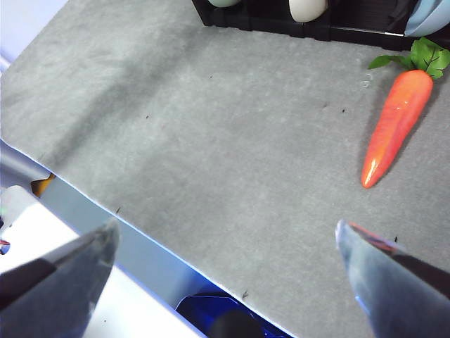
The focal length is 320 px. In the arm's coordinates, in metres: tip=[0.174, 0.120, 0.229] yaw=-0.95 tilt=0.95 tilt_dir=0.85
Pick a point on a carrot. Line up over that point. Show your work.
Carrot: pixel (398, 123)
Where the gripper would land: (296, 306)
Offset right in the image ~ 0.129 m
Offset up in the image ~ 0.166 m
Image right, in the arm's axes = (cos(yaw), sin(yaw)) = (cos(-0.95), sin(-0.95)) = (0.582, -0.813)
Image up, in the arm's axes = (-sin(yaw), cos(yaw)) = (0.813, 0.582)
Move = offset right * image right + offset up * image up = 0.129 * (0.582, -0.813) + 0.166 * (0.813, 0.582) = (0.210, -0.008) m
Target = tip + move = (0.174, 0.120) + (0.210, -0.008) = (0.384, 0.112) m
Distance to move = sqrt(0.210**2 + (-0.008)**2) = 0.210 m
Already lined up (within 0.02 m)? 0.210 >= 0.02, so no
